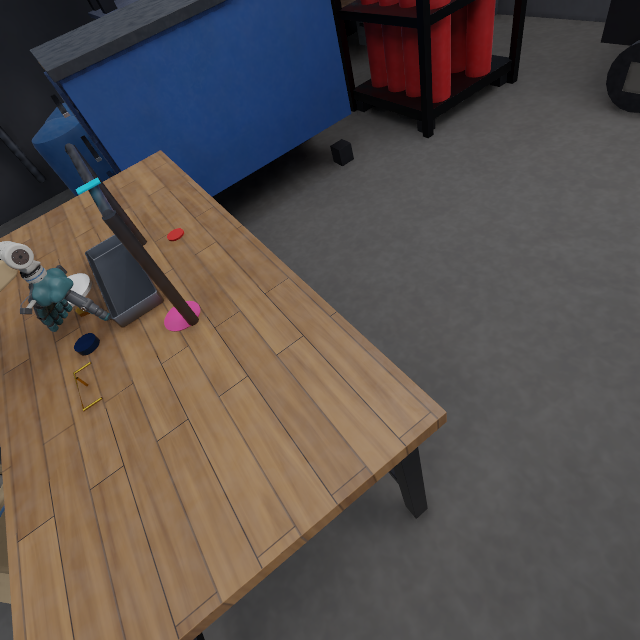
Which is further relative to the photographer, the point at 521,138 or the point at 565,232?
the point at 521,138

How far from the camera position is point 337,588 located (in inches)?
55.61

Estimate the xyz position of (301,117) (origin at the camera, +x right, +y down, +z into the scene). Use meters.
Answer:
(-0.127, -1.385, 2.700)

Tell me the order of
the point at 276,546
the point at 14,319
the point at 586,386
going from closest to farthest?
the point at 276,546
the point at 14,319
the point at 586,386

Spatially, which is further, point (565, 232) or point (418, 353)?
point (565, 232)

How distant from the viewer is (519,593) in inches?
50.45

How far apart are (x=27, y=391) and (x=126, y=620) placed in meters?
0.774

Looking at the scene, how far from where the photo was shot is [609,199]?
223.3 centimetres

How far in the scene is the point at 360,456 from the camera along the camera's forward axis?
2.706 feet

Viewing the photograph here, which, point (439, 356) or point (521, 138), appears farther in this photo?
point (521, 138)

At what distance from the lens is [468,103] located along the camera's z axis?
3.267 m

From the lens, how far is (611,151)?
2.476 m

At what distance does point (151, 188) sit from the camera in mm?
1834

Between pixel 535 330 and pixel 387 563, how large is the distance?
1.204 metres

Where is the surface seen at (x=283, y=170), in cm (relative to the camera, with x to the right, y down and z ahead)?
(-30.9, -126.5, 334.0)

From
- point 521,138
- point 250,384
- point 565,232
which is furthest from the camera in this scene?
point 521,138

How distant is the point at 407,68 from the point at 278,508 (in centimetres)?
332.2

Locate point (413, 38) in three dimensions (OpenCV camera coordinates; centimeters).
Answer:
(67.9, -204.5, 286.7)

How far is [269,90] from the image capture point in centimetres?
248.0

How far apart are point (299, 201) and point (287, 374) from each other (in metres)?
2.248

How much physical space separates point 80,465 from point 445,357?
150.0 centimetres

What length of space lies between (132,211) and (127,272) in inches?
17.30

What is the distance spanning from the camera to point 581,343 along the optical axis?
1.751 metres
